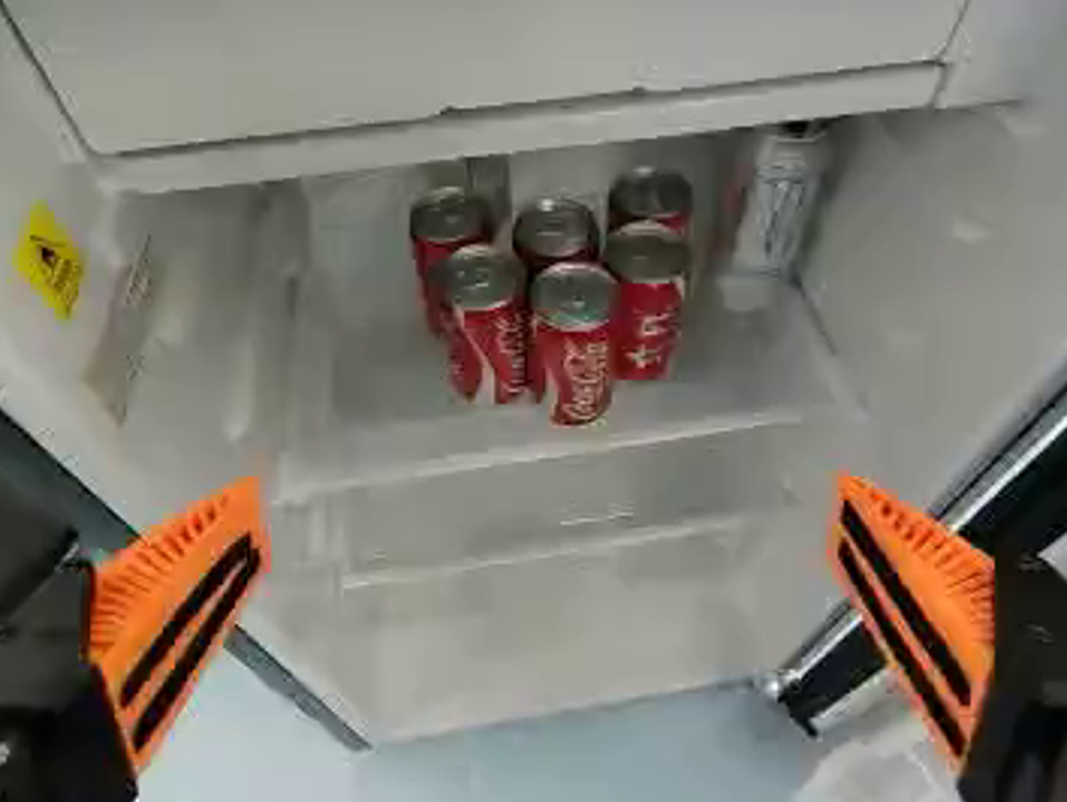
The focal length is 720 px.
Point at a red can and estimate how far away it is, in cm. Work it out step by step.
Position in the image: (577, 290)
Endpoints: (535, 343), (610, 343)
Apparent size = 610 - 535 = 75 px
Real size ~ 4.4 cm
Depth = focal length * real size / apparent size = 720 * 4.4 / 75 = 42.2 cm
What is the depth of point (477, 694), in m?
0.729
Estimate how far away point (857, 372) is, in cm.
49.4
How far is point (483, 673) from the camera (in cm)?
73.8
